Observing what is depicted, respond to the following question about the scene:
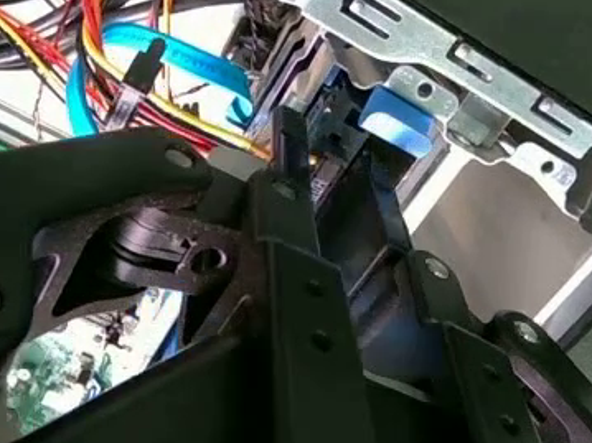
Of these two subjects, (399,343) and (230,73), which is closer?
(399,343)

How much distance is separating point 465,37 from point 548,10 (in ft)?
0.051

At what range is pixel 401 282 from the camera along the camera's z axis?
123mm

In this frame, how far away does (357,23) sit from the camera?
0.128 meters

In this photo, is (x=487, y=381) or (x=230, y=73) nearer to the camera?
(x=487, y=381)

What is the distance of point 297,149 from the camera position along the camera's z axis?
5.41 inches

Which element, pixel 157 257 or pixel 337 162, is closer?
pixel 157 257

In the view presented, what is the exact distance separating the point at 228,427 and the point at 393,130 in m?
0.088

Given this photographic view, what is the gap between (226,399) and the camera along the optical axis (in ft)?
0.257

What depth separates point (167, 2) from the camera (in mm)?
206

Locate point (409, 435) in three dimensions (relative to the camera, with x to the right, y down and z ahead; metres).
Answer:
(0.015, 0.028, 0.087)

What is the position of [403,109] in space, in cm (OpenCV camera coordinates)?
(2.4, -2.5, 14.5)

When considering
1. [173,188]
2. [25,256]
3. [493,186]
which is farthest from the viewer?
[493,186]

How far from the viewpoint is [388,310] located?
0.122 metres

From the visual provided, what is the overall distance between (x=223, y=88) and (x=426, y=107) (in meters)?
0.071

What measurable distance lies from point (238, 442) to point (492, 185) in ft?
0.651

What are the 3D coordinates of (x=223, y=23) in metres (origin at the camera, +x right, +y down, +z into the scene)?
(-0.031, -0.084, 0.276)

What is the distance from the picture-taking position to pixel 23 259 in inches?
2.99

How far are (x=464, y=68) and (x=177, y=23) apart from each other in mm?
180

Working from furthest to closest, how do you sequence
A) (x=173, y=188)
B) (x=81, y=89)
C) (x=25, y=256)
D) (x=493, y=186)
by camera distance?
(x=493, y=186), (x=81, y=89), (x=173, y=188), (x=25, y=256)

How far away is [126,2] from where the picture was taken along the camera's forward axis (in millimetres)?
215

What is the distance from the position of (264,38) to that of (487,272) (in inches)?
4.76

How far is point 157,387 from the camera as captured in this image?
0.247 feet
